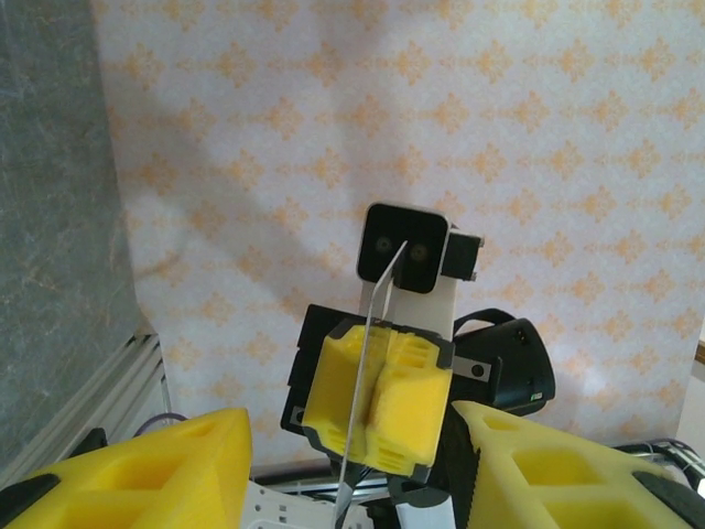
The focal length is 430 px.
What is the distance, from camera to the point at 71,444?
42.9 cm

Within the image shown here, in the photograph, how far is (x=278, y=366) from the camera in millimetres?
720

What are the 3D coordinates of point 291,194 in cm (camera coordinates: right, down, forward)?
(-8.4, -10.6, 65.0)

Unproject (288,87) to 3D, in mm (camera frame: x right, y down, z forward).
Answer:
(-84, -252, 612)

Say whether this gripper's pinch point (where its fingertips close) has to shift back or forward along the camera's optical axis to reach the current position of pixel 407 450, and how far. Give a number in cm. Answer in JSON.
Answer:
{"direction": "forward", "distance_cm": 4.4}

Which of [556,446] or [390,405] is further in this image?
[390,405]

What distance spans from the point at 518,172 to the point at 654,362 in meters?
0.453

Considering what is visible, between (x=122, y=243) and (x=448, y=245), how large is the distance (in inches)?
19.54

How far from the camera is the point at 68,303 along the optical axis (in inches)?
17.21

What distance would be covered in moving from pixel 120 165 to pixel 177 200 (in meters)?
0.090

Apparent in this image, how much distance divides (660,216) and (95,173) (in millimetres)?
839

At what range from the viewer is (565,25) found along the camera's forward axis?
620 millimetres

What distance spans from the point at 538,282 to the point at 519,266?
0.047 meters

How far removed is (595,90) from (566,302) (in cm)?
33.8

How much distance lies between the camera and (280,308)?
694 millimetres

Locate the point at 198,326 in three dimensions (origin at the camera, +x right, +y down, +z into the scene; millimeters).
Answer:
(-236, 97, 689)

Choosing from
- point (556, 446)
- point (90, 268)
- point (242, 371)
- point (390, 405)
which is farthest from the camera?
point (242, 371)

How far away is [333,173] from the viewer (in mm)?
648

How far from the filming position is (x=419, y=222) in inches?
8.51

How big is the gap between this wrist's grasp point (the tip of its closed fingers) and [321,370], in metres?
0.062

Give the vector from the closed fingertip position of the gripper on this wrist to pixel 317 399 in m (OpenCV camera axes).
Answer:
(-0.011, 0.012, 0.058)

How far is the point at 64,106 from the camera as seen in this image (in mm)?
446

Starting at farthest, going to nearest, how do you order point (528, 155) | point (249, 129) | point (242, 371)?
point (242, 371) > point (528, 155) > point (249, 129)

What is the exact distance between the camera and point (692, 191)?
70.3cm

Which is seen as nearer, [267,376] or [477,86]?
[477,86]

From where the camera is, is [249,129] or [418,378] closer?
[418,378]

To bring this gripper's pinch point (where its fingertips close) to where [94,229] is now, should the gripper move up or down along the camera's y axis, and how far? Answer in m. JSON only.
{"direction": "up", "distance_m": 0.076}
